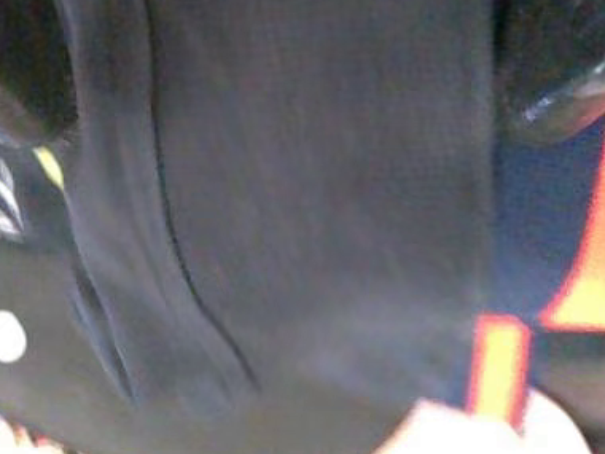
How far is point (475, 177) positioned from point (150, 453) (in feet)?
0.95

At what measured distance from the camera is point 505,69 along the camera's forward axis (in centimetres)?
9.2

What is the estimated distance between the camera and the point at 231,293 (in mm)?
136

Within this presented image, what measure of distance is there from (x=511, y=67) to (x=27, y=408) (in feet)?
1.03

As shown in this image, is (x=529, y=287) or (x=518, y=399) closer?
(x=529, y=287)

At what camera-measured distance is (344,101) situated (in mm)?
102

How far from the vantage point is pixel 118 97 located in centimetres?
10.6

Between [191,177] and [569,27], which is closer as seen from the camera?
[569,27]

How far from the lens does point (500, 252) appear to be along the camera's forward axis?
114 millimetres

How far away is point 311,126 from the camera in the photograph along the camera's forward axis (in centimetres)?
10.6

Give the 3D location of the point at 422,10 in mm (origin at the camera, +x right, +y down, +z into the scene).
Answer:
(17, -32, 90)

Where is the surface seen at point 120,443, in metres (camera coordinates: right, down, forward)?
(-0.097, 0.114, 0.337)

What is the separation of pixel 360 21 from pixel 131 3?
37 mm

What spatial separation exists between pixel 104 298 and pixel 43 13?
0.281ft

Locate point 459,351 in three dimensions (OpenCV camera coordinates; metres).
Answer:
(0.035, 0.027, 0.145)

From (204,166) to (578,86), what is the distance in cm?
6.3

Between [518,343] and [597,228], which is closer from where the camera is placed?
[597,228]

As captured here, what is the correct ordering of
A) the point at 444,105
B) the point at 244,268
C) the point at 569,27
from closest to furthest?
the point at 569,27, the point at 444,105, the point at 244,268

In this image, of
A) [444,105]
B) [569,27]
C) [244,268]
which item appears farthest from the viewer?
[244,268]

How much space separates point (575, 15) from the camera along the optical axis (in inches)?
2.93

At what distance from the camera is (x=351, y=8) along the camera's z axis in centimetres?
9.3

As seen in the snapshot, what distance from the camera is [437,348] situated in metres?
0.14
